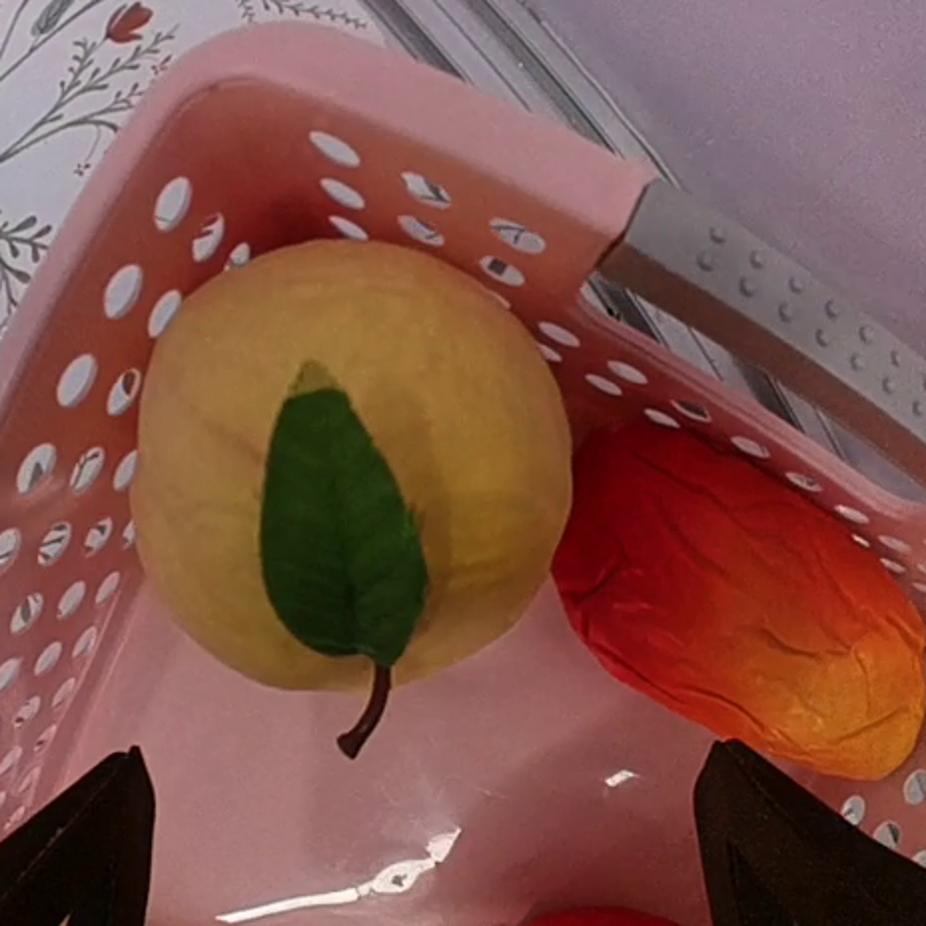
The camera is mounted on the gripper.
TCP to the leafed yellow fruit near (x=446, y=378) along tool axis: 0.7 in
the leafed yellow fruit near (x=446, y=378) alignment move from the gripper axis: right: 0.1 in, up: 2.3 in
